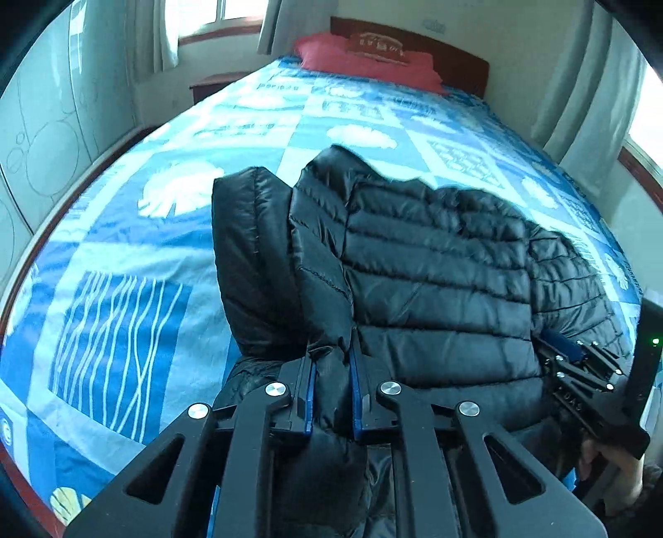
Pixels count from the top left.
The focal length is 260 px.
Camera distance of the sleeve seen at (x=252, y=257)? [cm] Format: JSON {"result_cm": 12.6}
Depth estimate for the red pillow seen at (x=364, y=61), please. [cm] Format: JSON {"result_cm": 96.2}
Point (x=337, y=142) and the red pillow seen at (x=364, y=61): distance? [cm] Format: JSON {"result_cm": 107.0}
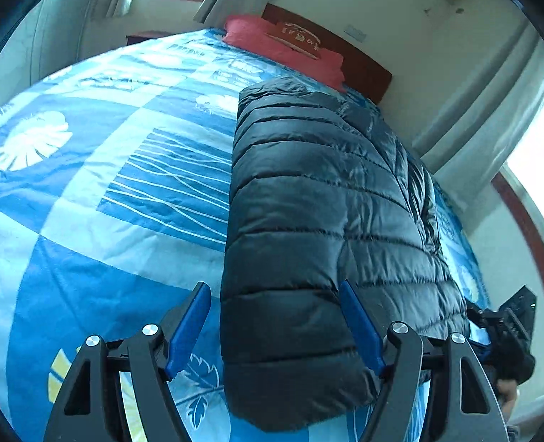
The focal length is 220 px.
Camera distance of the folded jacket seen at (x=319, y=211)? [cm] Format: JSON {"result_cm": 13.8}
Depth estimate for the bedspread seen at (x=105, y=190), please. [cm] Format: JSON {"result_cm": 15.7}
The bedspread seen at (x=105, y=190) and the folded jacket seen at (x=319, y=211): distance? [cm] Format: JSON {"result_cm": 18.6}
